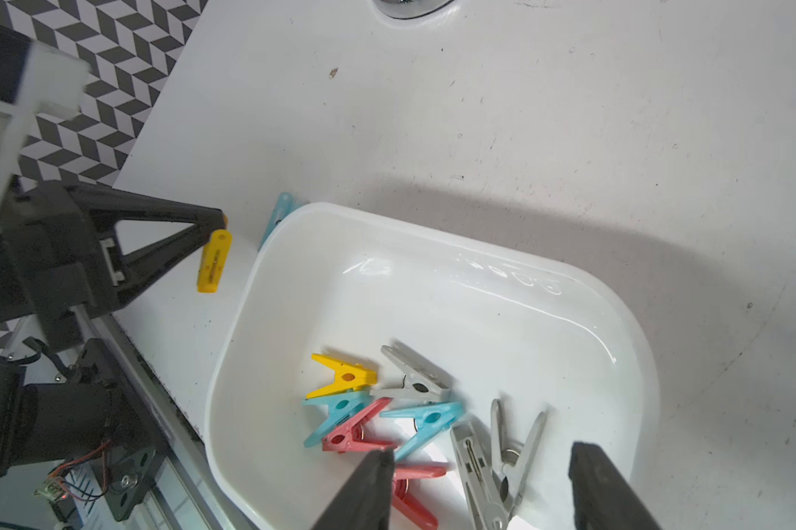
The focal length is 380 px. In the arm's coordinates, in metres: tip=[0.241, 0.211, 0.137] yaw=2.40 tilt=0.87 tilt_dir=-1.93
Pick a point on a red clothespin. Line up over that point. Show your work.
Red clothespin: pixel (344, 439)
Spot straight below the gripper: (553, 415)
Error right in the image ≈ -0.133 m
Error up in the image ≈ -0.019 m
Image right, in the arm's axes = (cos(yaw), sin(yaw)) = (cos(2.40), sin(2.40)) = (-0.737, 0.675)
Image up, in the arm's axes = (-sin(yaw), cos(yaw)) = (-0.675, -0.737)
Move = error right × image right + error up × image up = -0.133 × (-0.737, 0.675) + (-0.019) × (-0.675, -0.737) = (0.111, -0.076) m
Goal = tip + move = (0.241, 0.211) + (0.111, -0.076) = (0.352, 0.135) m
Distance to move = √(0.111² + (-0.076)²) = 0.135 m
Lined up before moving (within 0.02 m)? 0.135 ≥ 0.02, so no
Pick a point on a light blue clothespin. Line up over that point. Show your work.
Light blue clothespin: pixel (435, 418)
Spot straight below the gripper: (553, 415)
Error right in the image ≈ -0.070 m
Error up in the image ≈ -0.004 m
Image right, in the arm's axes = (cos(yaw), sin(yaw)) = (cos(2.40), sin(2.40)) = (-0.737, 0.675)
Image up, in the arm's axes = (-sin(yaw), cos(yaw)) = (-0.675, -0.737)
Move = error right × image right + error up × image up = -0.070 × (-0.737, 0.675) + (-0.004) × (-0.675, -0.737) = (0.054, -0.044) m
Goal = tip + move = (0.241, 0.211) + (0.054, -0.044) = (0.295, 0.167) m
Distance to move = √(0.054² + (-0.044)²) = 0.070 m
Lined up before moving (within 0.02 m)? 0.070 ≥ 0.02, so no
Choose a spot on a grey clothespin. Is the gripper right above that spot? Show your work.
Grey clothespin: pixel (492, 479)
Spot straight below the gripper: (553, 415)
Error right in the image ≈ -0.035 m
Error up in the image ≈ -0.030 m
Image right, in the arm's axes = (cos(yaw), sin(yaw)) = (cos(2.40), sin(2.40)) = (-0.737, 0.675)
Image up, in the arm's axes = (-sin(yaw), cos(yaw)) = (-0.675, -0.737)
Move = error right × image right + error up × image up = -0.035 × (-0.737, 0.675) + (-0.030) × (-0.675, -0.737) = (0.046, -0.002) m
Goal = tip + move = (0.241, 0.211) + (0.046, -0.002) = (0.287, 0.209) m
Distance to move = √(0.046² + (-0.002)²) = 0.046 m
Lined up (within 0.02 m)? 0.046 ≥ 0.02, so no
